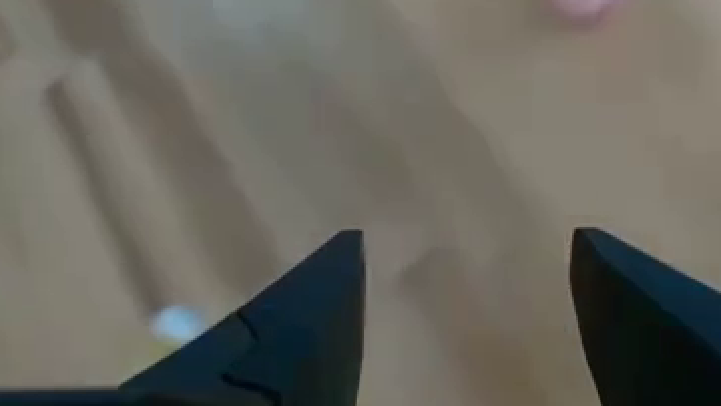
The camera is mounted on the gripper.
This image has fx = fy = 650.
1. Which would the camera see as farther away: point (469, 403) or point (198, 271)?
point (198, 271)
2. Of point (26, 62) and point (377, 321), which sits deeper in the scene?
point (26, 62)
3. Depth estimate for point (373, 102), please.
372 mm
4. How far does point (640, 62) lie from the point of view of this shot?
192 mm
